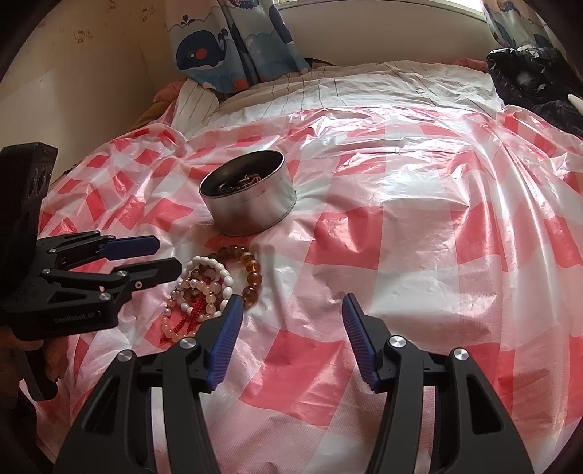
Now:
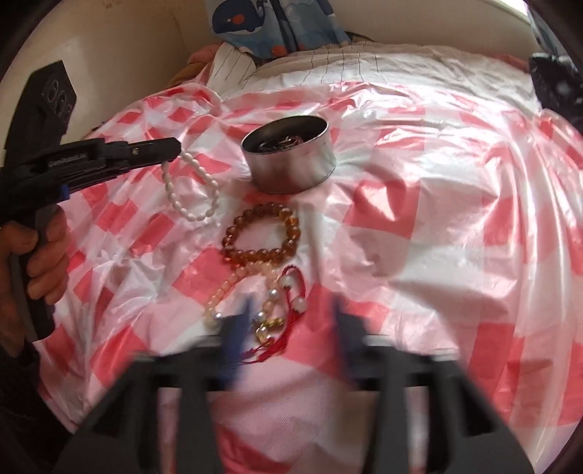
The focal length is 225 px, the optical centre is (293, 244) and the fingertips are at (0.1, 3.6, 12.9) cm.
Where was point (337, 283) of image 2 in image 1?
[303, 327]
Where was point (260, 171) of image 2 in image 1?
[220, 215]
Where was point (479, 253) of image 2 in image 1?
[453, 273]
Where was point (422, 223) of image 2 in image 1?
[388, 251]
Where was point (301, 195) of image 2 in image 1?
[261, 235]
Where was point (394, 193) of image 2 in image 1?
[356, 222]
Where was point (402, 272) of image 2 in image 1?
[371, 306]
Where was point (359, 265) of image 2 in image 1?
[325, 305]
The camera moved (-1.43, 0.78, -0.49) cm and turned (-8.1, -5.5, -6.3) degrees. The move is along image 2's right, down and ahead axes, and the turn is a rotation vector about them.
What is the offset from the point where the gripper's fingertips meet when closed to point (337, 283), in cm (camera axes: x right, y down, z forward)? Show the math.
Match in image 1: (303, 327)
Lens distortion: too large to triangulate
Depth by eye ≈ 14.3 cm
Right of the camera ≈ 2.9 cm
Down from the camera ≈ 2.6 cm
Offset = (right, down, depth) - fingertips = (2.9, 2.6, 14.3) - (0.1, 3.6, 12.9) = (2.8, -1.0, 1.4) cm
Would the fingertips close on that exact spot? no
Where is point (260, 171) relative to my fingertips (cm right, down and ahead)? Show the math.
Match in image 1: (220, 215)
Lens distortion: too large to triangulate
Depth by eye ≈ 21.6 cm
Right of the camera ≈ -3.3 cm
Down from the camera ≈ -7.3 cm
Offset = (right, down, depth) - fingertips = (-3.3, -7.3, 21.6) - (0.1, 3.6, 12.9) = (-3.4, -10.9, 8.7) cm
Would the fingertips close on that exact spot? no
